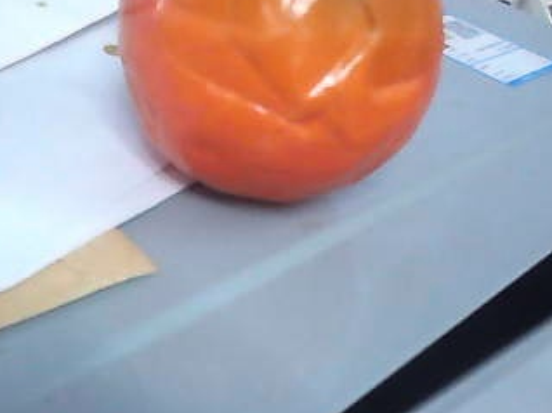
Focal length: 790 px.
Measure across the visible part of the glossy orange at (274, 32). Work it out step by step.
Actual size ~ 7.2 cm
Opposite edges: (118, 32), (445, 32)
Size in pixels = 445 - 118 = 327 px
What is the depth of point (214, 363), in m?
0.15
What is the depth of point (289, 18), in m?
0.15
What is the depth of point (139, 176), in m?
0.20
